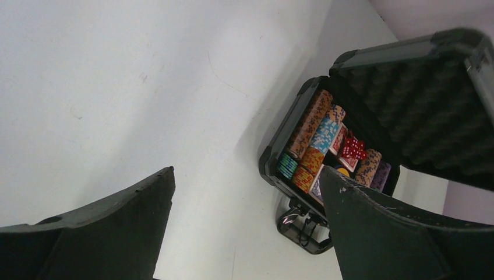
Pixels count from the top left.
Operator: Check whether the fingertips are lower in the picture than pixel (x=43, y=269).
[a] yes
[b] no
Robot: b
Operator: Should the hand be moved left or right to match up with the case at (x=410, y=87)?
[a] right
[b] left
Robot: a
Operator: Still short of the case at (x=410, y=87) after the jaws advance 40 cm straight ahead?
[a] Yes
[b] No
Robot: b
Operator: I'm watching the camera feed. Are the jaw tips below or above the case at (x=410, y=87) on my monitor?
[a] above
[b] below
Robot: b
